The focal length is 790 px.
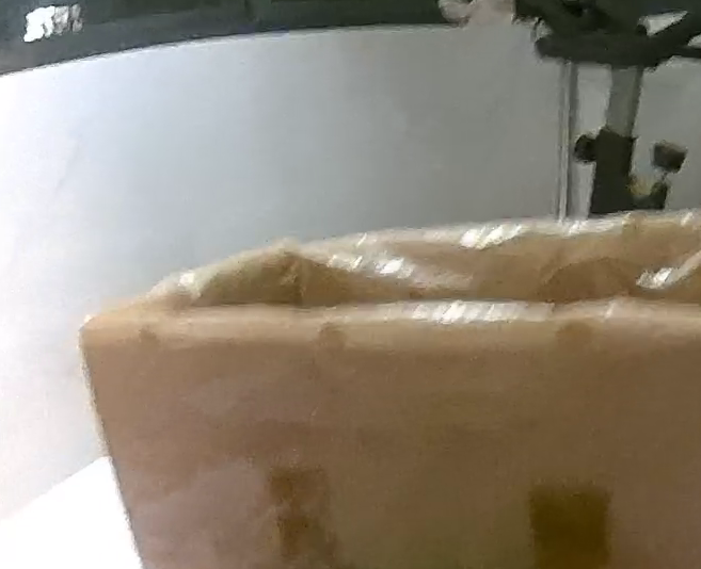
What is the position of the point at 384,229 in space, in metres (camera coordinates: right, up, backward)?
(0.063, 0.105, -1.514)

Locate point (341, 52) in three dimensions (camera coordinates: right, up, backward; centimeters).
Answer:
(-3.0, 43.6, -145.2)

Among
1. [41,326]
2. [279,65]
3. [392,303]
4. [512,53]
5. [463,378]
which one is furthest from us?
[512,53]

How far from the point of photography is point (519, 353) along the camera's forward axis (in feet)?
0.841

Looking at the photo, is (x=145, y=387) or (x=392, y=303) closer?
(x=145, y=387)

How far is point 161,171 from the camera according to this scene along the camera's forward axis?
1311mm

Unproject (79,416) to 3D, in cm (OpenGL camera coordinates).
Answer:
(-45.9, -19.7, -126.7)

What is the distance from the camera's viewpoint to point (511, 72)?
1634 millimetres

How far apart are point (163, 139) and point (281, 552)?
1086mm

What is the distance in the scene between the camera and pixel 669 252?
15.63 inches

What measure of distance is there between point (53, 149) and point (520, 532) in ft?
3.750

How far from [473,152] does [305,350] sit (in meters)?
1.361

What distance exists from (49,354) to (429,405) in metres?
1.094

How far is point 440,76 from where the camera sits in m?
1.554

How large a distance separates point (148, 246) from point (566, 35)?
74.3 cm

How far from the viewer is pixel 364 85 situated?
1.479 m

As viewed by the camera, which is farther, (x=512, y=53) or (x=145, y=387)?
(x=512, y=53)

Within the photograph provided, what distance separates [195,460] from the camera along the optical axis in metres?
0.334

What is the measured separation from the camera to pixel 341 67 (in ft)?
4.777

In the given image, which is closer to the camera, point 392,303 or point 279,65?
point 392,303

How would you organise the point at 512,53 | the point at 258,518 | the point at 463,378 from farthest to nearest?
1. the point at 512,53
2. the point at 258,518
3. the point at 463,378

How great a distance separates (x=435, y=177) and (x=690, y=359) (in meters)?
1.351

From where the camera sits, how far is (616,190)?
127.7 centimetres
